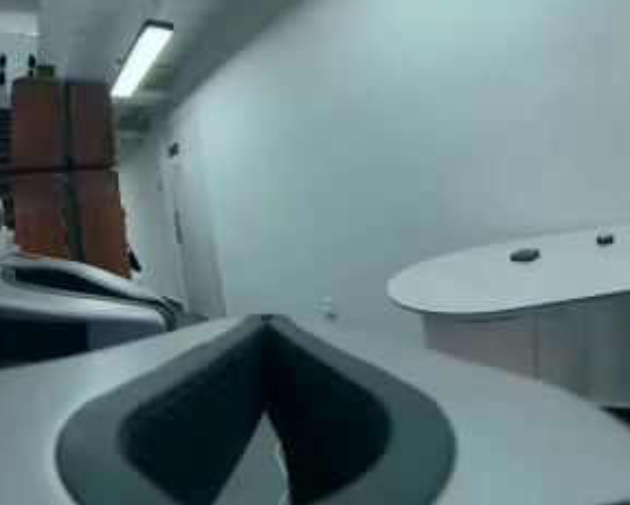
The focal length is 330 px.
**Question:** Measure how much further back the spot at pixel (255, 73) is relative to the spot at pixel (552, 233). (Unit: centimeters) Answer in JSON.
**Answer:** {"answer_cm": 93}

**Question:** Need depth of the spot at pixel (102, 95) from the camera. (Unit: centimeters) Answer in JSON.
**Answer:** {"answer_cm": 44}

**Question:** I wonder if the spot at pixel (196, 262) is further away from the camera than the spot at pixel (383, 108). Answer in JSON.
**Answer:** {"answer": true}

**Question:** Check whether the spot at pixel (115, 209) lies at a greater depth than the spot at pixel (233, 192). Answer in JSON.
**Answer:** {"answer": false}

